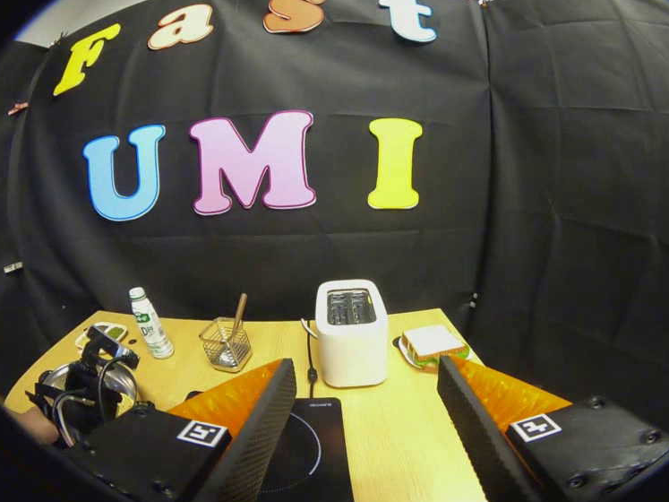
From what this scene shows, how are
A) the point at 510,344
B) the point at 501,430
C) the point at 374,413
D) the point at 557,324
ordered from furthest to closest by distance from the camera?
the point at 510,344
the point at 557,324
the point at 374,413
the point at 501,430

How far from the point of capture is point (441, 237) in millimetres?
914

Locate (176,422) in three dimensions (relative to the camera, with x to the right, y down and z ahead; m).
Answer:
(-0.056, 0.067, 0.070)

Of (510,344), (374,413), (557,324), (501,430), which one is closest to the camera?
(501,430)

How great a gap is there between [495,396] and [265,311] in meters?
0.88

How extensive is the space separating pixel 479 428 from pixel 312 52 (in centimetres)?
98.5

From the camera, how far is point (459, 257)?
0.94 meters

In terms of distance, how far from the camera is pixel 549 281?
684 mm

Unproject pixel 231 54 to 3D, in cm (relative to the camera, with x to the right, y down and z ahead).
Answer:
(-34.1, -67.1, 64.3)

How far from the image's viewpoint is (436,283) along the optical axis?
0.95 meters

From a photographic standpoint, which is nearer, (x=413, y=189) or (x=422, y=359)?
(x=422, y=359)

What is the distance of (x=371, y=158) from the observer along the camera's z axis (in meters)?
0.81

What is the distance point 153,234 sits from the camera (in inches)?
30.81

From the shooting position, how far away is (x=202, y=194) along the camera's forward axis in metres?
0.77

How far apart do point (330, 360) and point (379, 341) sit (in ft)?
0.31

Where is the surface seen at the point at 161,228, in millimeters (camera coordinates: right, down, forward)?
(-544, -71, 782)

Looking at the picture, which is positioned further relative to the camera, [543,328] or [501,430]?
[543,328]

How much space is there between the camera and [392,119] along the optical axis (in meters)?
0.79

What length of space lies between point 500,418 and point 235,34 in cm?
107.2

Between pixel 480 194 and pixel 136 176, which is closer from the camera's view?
pixel 136 176

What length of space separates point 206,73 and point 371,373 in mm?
985

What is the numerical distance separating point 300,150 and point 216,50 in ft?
1.62

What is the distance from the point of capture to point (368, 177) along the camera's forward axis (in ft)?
2.73
